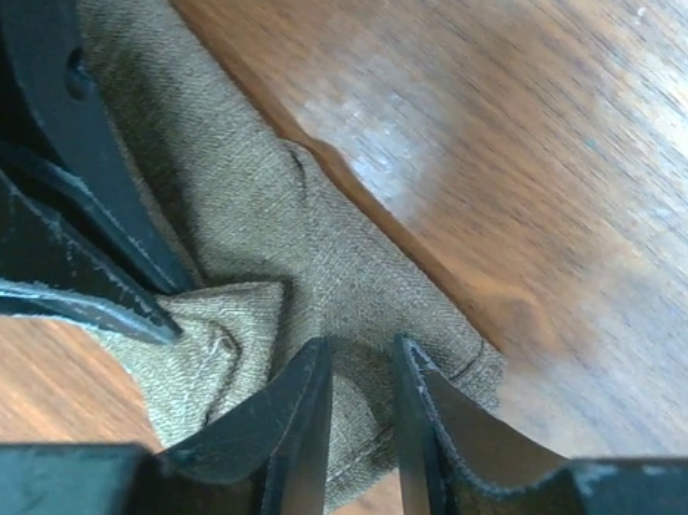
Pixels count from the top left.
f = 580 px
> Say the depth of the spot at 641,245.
13.2cm
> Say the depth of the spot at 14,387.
21.8cm
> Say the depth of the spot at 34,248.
10.0cm
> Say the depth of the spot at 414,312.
14.8cm
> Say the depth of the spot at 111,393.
20.3cm
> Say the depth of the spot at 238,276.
15.9cm
